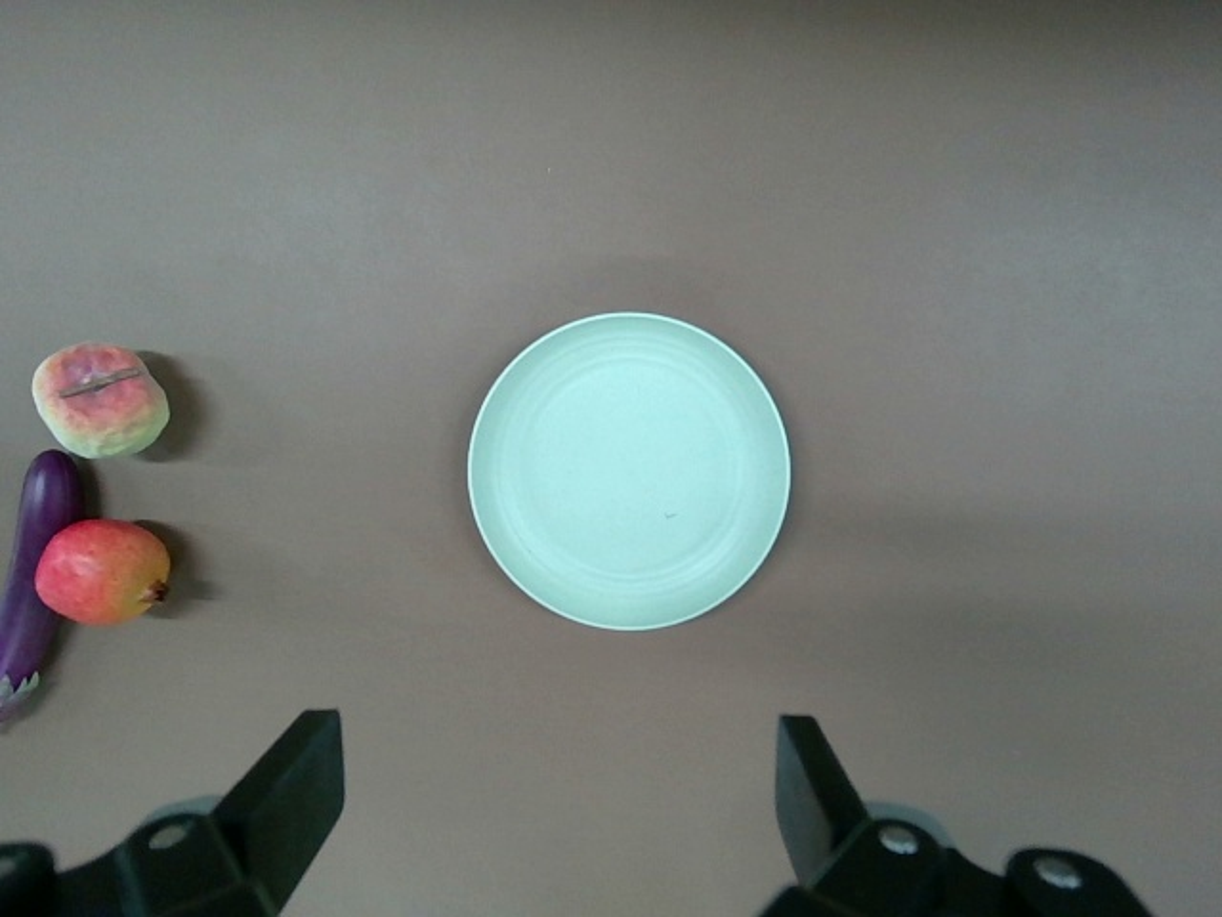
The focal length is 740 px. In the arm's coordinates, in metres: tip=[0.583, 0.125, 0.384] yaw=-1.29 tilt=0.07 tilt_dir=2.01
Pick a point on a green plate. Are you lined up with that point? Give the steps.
Green plate: pixel (631, 470)
Going straight down, the gripper lands at: (629, 476)
Error right in the image: about 0.001 m
Error up in the image: about 0.004 m
Image right, in the arm's axes = (cos(yaw), sin(yaw)) = (cos(-1.29), sin(-1.29)) = (0.277, -0.961)
Image up, in the arm's axes = (-sin(yaw), cos(yaw)) = (0.961, 0.277)
Move = error right * image right + error up * image up = 0.001 * (0.277, -0.961) + 0.004 * (0.961, 0.277) = (0.004, 0.000) m
New position = tip + move = (0.583, 0.125) + (0.004, 0.000) = (0.587, 0.125) m
Length of the move = sqrt(0.004^2 + 0.000^2) = 0.004 m
Lined up (within 0.02 m)? 0.004 < 0.02, so yes
